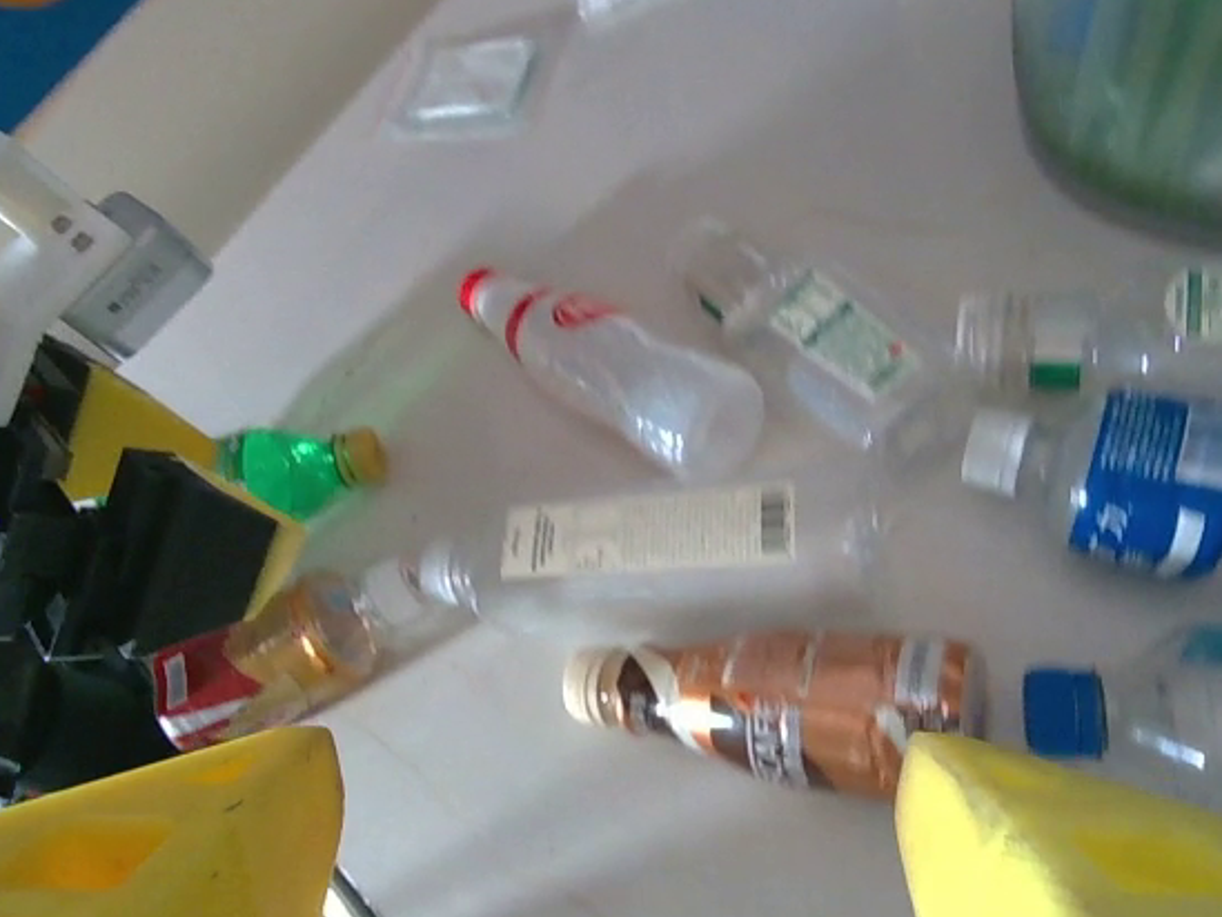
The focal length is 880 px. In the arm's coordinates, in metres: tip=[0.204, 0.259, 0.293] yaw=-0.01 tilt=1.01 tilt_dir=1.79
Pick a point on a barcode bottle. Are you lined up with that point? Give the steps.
Barcode bottle: at (1158, 484)
Spot straight below the gripper: (871, 891)
Offset right in the image ~ 0.115 m
Offset up in the image ~ 0.119 m
Image right, in the arm's axes = (cos(yaw), sin(yaw)) = (cos(-0.01), sin(-0.01)) = (1.000, -0.010)
Image up, in the arm's axes = (-sin(yaw), cos(yaw)) = (0.010, 1.000)
Move = offset right * image right + offset up * image up = 0.115 * (1.000, -0.010) + 0.119 * (0.010, 1.000) = (0.116, 0.118) m
Goal = tip + move = (0.204, 0.259) + (0.116, 0.118) = (0.320, 0.377) m
Distance to move = sqrt(0.116**2 + 0.118**2) = 0.165 m
Lined up (within 0.02 m)? 0.165 >= 0.02, so no
